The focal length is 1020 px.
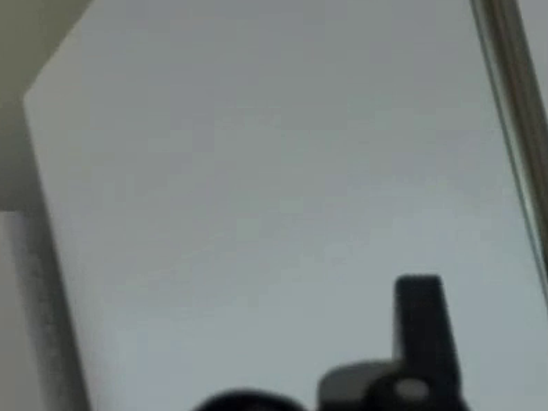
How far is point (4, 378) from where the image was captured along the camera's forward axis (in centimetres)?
56.6

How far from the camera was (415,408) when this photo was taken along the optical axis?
120mm

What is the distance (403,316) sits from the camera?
0.149 m

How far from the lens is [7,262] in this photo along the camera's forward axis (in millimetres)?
571

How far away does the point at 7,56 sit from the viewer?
71.8 cm
